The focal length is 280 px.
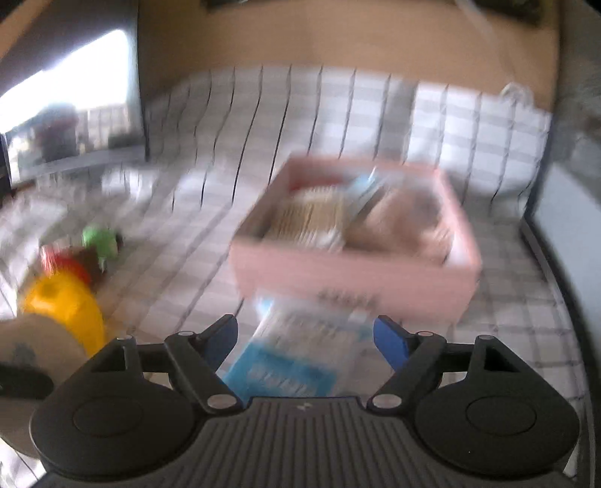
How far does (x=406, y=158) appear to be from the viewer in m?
0.362

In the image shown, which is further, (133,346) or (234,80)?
(234,80)

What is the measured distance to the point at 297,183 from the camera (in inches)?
14.05

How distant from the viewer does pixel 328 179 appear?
0.357 meters

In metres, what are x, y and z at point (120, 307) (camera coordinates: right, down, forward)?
(-0.164, 0.050, 0.213)

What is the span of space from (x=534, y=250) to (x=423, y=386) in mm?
338

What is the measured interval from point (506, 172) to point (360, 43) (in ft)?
0.905

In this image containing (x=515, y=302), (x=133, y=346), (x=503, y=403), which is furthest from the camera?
(x=515, y=302)

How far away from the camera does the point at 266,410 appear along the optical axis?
2.12 inches

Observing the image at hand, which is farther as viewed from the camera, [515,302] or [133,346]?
[515,302]

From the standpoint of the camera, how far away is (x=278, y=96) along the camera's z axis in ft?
1.151

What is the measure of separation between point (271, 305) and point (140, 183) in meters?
0.277

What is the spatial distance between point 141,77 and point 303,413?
50.8cm

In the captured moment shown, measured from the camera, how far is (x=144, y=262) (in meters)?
0.249

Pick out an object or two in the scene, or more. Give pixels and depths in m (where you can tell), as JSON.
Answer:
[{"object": "packet", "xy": [293, 353]}, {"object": "pink box", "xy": [353, 270], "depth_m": 0.201}, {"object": "yellow toy", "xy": [68, 308]}]

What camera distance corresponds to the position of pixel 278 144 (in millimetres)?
374

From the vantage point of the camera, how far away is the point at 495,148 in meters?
0.295

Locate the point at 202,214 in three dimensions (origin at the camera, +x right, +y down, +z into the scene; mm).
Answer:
(-116, -47, 317)
